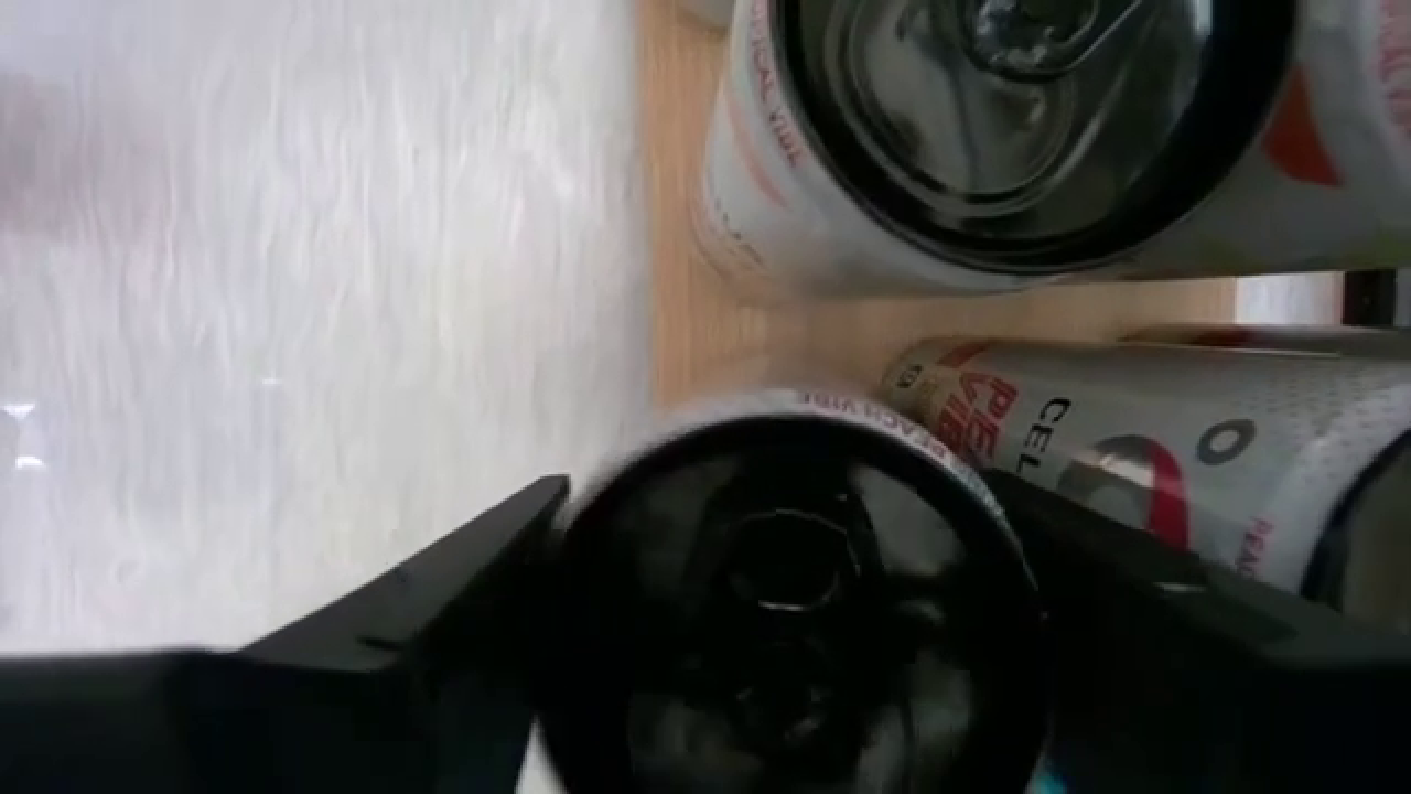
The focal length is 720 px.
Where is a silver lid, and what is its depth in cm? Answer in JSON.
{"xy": [1010, 98], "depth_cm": 7.0}
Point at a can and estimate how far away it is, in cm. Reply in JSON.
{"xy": [785, 537], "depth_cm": 7.6}
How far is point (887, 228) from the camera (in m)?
0.072
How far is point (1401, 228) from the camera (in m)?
0.088
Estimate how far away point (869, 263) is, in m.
0.088
